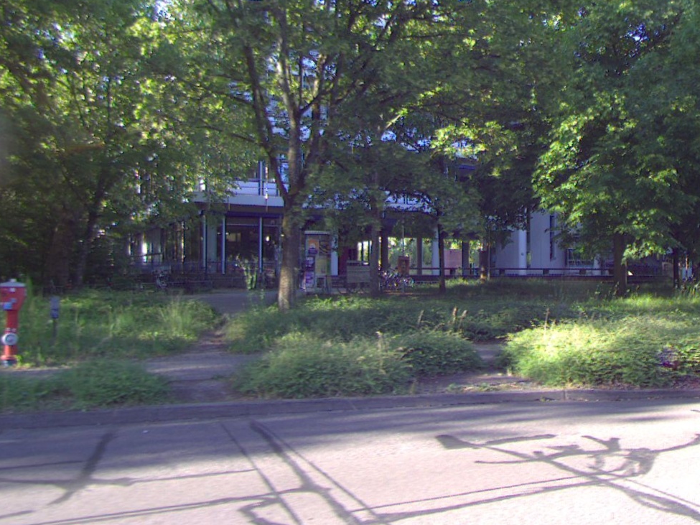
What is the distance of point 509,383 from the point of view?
9337 millimetres

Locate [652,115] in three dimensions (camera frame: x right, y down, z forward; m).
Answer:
(9.02, -4.21, 20.14)

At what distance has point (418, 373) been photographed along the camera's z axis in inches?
401

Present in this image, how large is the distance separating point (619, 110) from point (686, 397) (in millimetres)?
12806

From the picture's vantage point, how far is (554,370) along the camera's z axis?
9.47 m

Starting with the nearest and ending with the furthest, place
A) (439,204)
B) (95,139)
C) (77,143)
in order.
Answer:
1. (439,204)
2. (77,143)
3. (95,139)

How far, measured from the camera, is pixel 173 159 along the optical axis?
28354 mm

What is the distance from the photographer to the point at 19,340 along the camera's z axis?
12865 mm

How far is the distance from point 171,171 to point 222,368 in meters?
21.7

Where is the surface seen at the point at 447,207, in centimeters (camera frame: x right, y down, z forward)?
(184, -100, 1308)

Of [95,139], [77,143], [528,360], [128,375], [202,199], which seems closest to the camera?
[128,375]

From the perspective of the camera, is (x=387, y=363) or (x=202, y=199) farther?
(x=202, y=199)

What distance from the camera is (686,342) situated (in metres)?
9.54

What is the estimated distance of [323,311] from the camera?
14539mm

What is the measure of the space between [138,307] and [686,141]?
595 inches

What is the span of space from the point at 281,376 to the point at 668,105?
15.4 m

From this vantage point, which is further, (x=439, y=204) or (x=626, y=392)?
(x=439, y=204)

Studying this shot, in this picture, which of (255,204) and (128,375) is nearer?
(128,375)

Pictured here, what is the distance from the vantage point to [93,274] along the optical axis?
38.5 metres

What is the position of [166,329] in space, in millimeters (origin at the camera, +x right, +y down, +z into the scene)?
(-3580, 1263, 14512)

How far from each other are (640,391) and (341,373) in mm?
3971

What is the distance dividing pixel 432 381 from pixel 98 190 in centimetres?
1926

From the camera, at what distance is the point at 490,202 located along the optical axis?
29.1 meters
